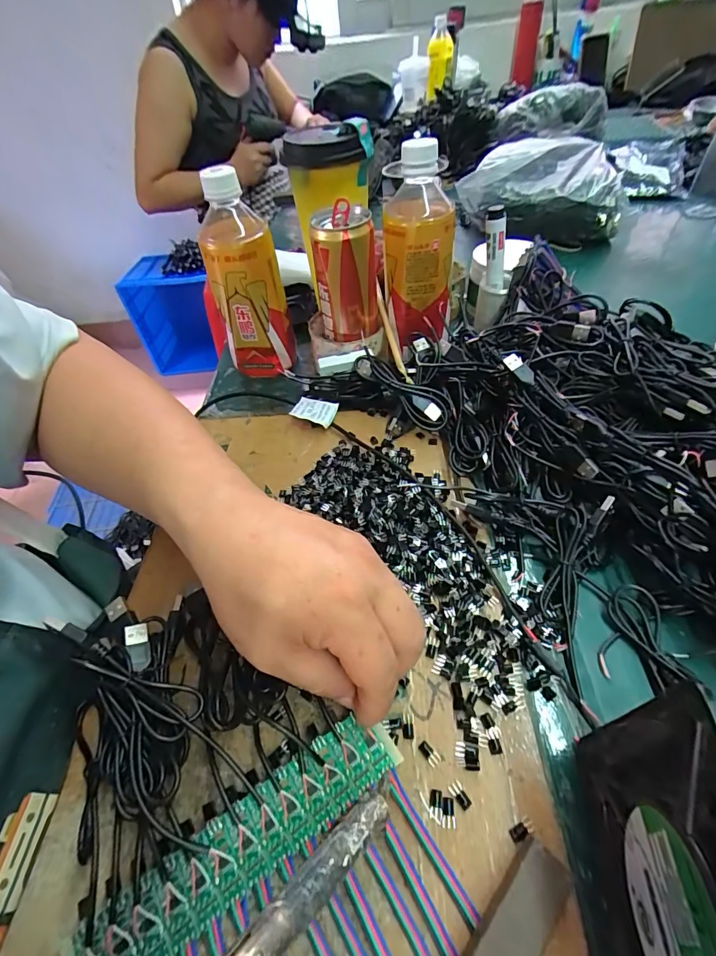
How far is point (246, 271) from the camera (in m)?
0.378
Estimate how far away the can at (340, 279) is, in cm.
39.2
